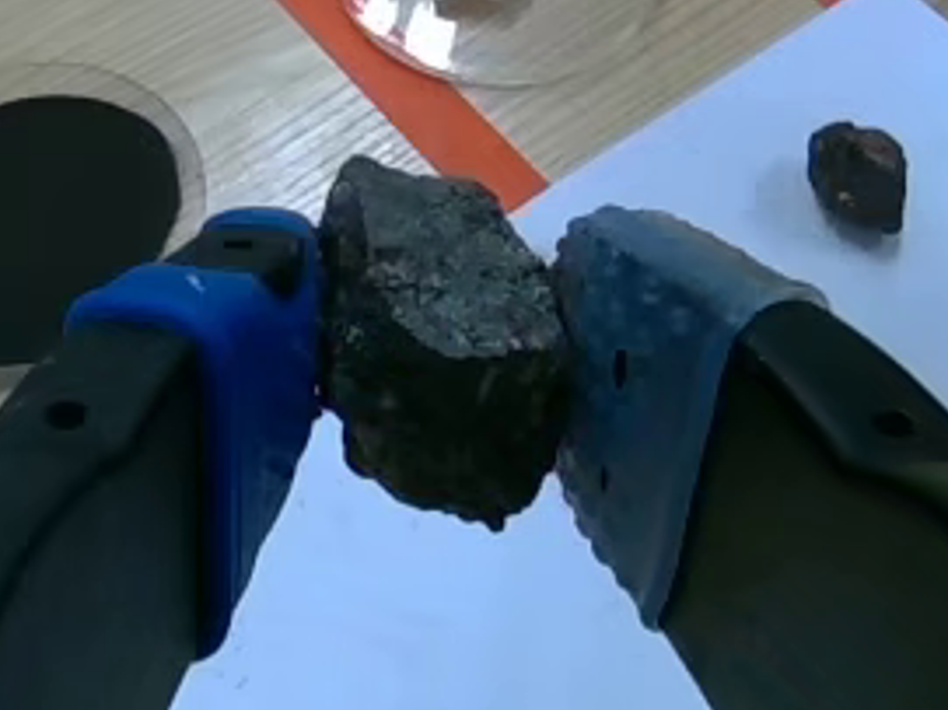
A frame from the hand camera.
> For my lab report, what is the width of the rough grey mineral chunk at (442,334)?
Approx. 1.0 inches
